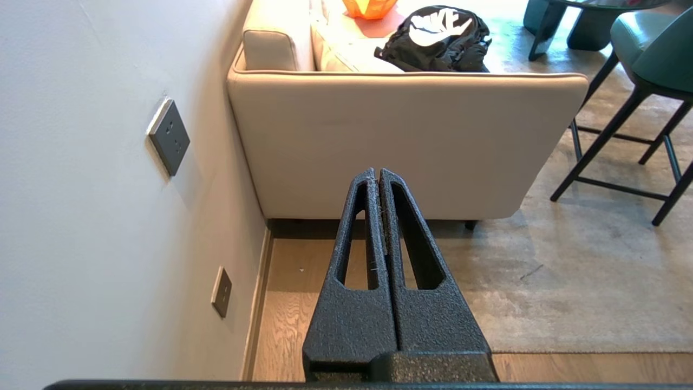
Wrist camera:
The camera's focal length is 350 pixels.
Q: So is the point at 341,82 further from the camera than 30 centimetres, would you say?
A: yes
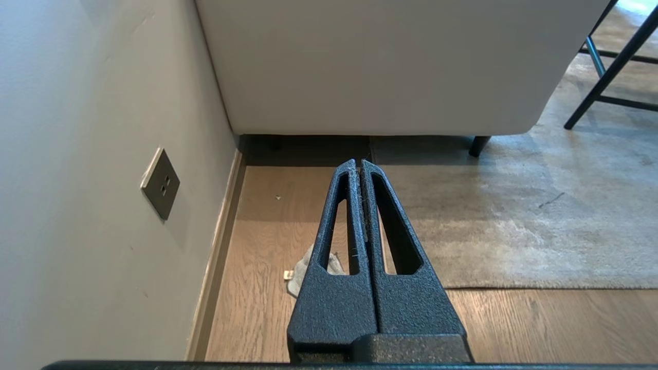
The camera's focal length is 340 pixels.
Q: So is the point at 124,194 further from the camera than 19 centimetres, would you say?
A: yes
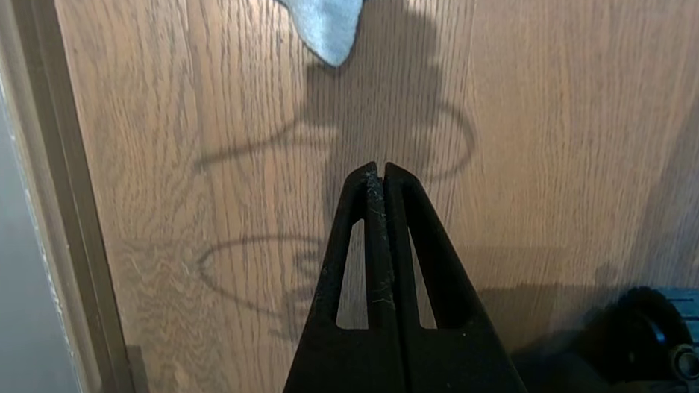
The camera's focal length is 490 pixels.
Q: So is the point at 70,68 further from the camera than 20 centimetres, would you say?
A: yes
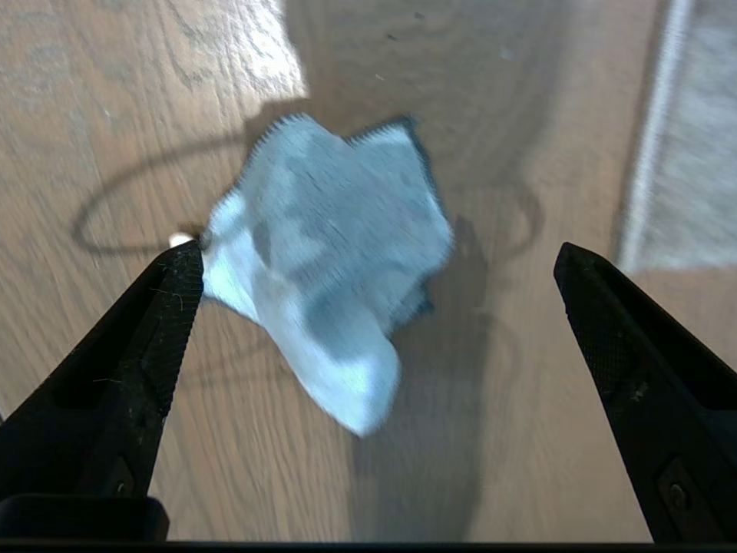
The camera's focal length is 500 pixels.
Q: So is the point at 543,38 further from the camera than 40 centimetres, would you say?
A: no
